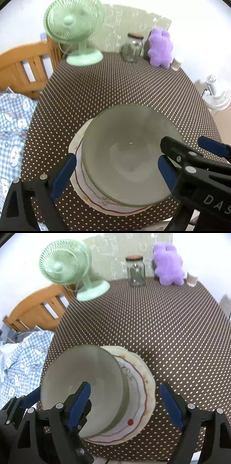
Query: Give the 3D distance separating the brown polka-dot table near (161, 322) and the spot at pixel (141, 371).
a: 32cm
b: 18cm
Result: b
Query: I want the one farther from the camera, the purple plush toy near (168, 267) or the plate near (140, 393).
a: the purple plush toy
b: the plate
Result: a
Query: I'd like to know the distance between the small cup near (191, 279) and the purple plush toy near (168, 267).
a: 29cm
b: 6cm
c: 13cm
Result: c
